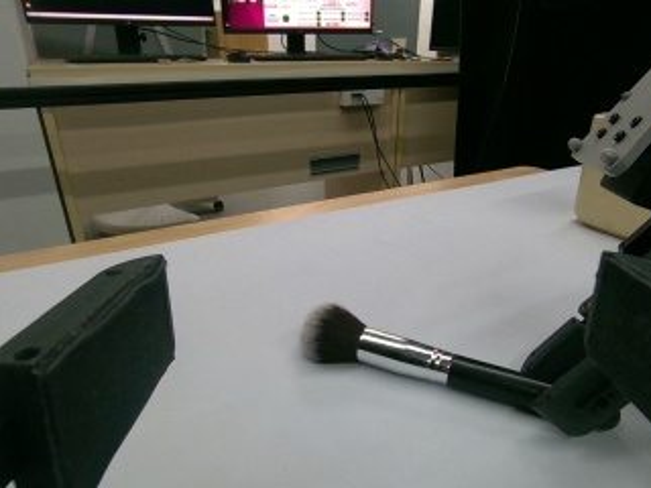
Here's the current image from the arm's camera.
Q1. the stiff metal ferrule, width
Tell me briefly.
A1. It's about 0.7in across.

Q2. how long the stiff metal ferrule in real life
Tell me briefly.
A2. Best guess, 2.0in.

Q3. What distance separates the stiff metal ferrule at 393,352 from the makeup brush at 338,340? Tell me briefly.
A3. 1.2in or so.

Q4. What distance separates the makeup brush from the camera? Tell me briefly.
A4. Its depth is about 9.9in.

